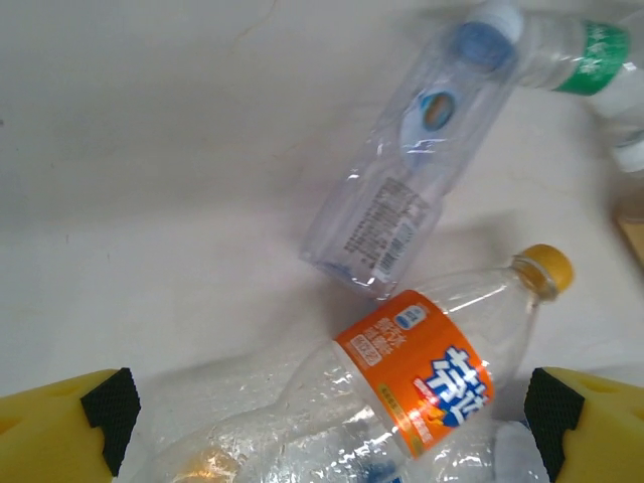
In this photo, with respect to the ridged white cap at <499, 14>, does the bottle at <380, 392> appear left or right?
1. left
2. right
1
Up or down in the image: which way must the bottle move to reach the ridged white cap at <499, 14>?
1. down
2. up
2
